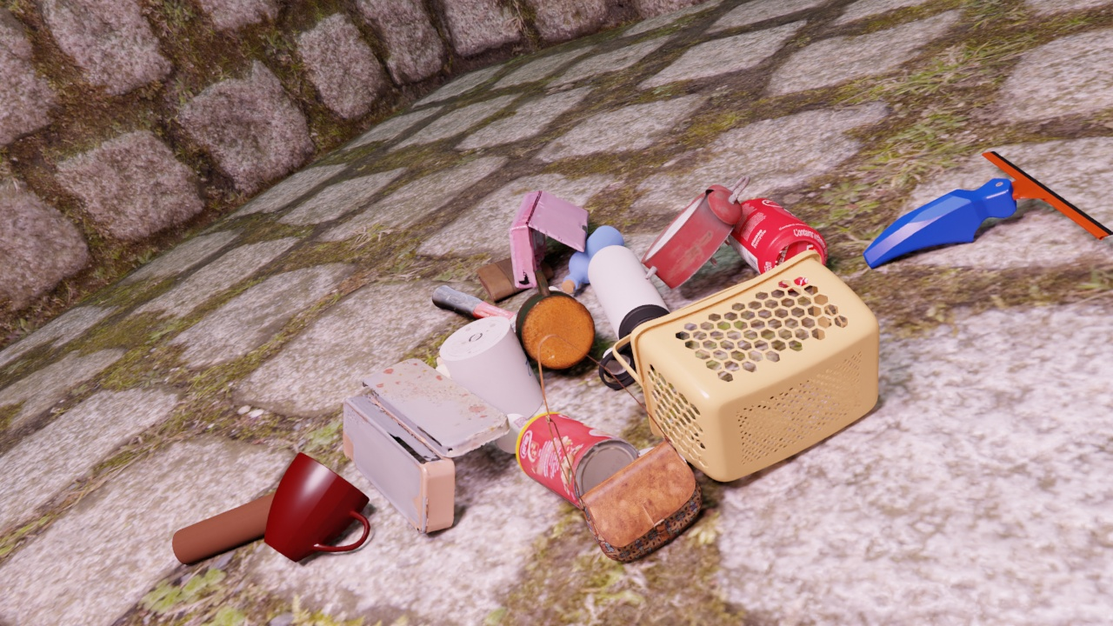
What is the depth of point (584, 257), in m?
1.077
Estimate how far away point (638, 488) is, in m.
0.580
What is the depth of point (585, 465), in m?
0.659
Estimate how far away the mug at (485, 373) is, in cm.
89.3
